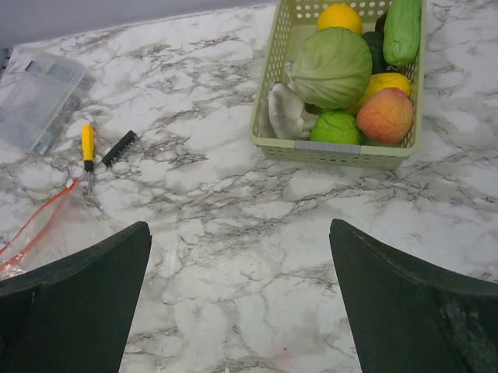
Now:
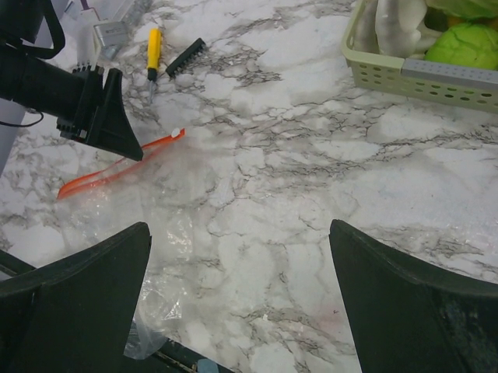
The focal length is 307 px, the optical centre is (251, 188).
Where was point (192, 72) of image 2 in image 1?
[127, 160]
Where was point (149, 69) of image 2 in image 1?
[86, 161]
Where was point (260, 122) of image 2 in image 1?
[194, 196]
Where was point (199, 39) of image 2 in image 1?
[130, 131]
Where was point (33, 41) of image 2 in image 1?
moved
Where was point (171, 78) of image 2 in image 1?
[108, 167]
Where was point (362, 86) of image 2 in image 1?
[271, 158]
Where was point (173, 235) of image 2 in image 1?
hidden
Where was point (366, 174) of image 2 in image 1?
[287, 227]
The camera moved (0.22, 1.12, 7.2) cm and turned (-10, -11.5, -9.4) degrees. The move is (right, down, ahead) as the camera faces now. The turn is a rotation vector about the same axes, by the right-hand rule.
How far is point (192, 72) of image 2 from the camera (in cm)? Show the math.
Match in image 1: (127, 160)
Lens distortion: small
Corrected for the turn = (127, 160) rotated by (10, 11.5, 9.4) degrees = (201, 93)
Parallax in y = 93 - 72 = 21 px
Pixels from centre = 93 - 188 = -95 px
Depth = (focal length * move down - pixels from centre * move ahead) / parallax = (307 * 1.12 - (-95) * 7.2) / 21 = (343.84 - (-684)) / 21 = 1027.84 / 21 = 48.9 cm
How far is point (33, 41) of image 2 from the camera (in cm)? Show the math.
Match in image 1: it moved, so can't triangulate
Estimated depth ≈ 31.8 cm
